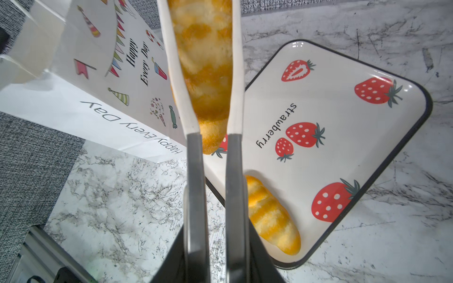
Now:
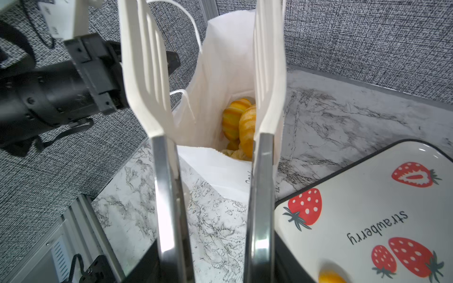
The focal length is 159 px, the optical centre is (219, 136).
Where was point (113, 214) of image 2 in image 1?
[66, 228]
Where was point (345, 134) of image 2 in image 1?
[244, 62]
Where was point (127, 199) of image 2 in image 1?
[76, 208]
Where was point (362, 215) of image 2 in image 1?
[265, 121]
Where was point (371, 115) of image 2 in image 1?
[261, 37]
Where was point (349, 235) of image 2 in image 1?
[257, 142]
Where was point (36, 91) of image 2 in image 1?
moved
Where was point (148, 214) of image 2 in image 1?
[97, 210]
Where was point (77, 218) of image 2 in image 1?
[34, 249]
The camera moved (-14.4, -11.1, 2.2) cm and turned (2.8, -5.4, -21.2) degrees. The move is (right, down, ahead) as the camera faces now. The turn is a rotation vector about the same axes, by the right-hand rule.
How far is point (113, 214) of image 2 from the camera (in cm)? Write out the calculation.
Same point in image 1: (66, 228)
Lens distortion: small, but non-square pixels can throw off triangulation
Depth by eye ~ 45.2 cm
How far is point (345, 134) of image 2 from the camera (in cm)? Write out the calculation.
Same point in image 1: (244, 62)
Lens distortion: small, but non-square pixels can throw off triangulation
Depth by eye ~ 37.8 cm
